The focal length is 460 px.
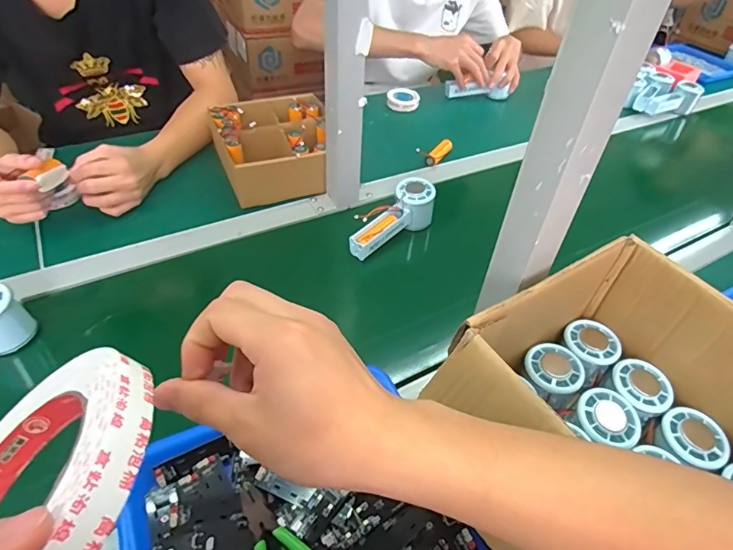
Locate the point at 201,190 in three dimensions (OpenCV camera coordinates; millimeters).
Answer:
(-244, -127, 715)

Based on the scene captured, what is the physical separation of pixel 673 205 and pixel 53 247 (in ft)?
7.777

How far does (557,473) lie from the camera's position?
0.211 meters

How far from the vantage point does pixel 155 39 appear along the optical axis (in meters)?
0.868

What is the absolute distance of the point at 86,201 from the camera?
0.653 metres

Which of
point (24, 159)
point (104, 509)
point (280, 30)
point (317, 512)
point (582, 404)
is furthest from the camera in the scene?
point (280, 30)

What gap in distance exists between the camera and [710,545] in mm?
181

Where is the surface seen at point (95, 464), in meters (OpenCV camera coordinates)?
(-0.082, 0.058, 0.149)

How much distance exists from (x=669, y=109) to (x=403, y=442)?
1164mm

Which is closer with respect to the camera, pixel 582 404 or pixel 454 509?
pixel 454 509

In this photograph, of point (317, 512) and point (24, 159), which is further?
point (24, 159)

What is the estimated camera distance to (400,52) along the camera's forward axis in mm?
1010

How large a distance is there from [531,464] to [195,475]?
0.316m

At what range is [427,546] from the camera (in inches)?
14.14

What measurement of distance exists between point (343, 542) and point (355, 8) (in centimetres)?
53.6

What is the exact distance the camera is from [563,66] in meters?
0.287

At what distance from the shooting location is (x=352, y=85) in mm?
589

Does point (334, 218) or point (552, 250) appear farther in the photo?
point (334, 218)

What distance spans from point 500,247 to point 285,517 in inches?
11.25

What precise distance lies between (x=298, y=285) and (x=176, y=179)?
0.254 metres

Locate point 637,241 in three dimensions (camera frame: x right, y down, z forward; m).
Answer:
(0.257, -0.032, 0.419)

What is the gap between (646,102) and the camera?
40.27 inches

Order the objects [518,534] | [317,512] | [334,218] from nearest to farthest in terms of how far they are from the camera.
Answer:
1. [518,534]
2. [317,512]
3. [334,218]
